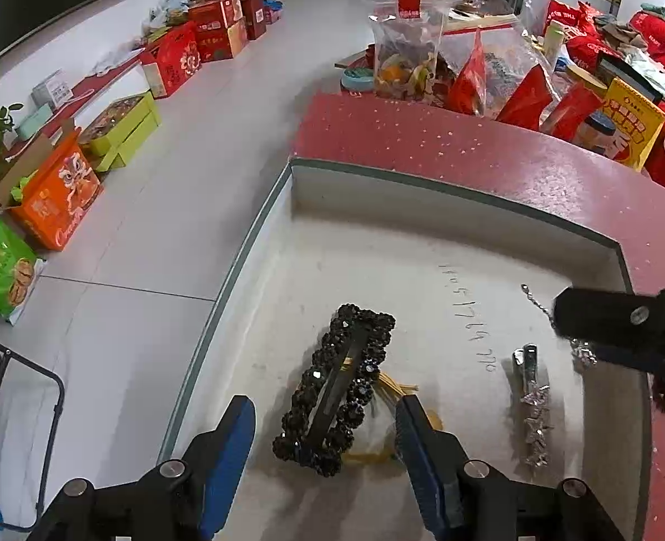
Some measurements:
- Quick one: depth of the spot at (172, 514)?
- It's roughly 54 mm from the lens.
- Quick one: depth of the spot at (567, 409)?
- It's roughly 134 mm from the lens.
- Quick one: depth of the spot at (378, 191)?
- It's roughly 186 mm from the lens.
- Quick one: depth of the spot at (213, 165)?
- It's roughly 1135 mm from the lens.
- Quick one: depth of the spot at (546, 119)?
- It's roughly 473 mm from the lens.
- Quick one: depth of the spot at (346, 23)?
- It's roughly 2260 mm from the lens.
